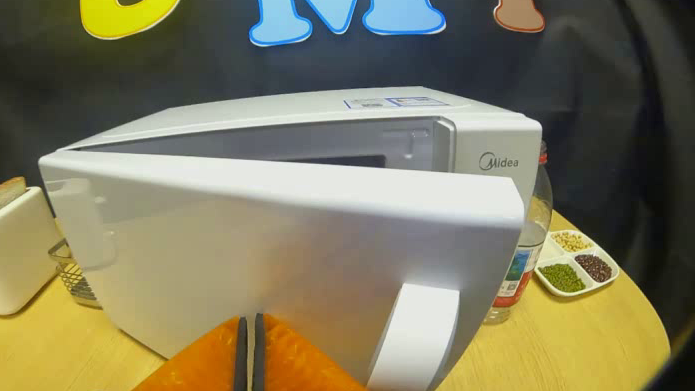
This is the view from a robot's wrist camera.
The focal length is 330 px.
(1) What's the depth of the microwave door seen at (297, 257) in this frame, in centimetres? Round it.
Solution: 12
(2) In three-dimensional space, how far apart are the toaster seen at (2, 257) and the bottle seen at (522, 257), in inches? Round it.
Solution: 25
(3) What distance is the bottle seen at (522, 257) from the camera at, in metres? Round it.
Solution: 0.27
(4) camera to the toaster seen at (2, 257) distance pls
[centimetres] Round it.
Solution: 25
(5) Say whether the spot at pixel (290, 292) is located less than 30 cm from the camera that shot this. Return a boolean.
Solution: True
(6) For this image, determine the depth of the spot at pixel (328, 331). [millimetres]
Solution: 136
